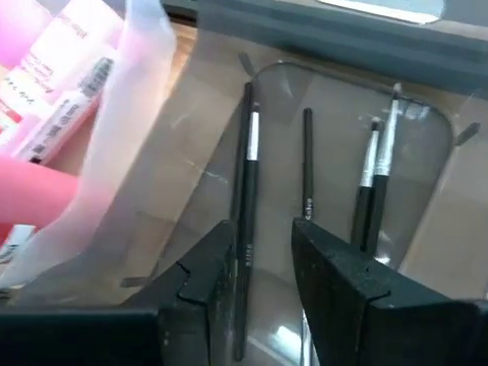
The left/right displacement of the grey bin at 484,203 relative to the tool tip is 4 inches right.
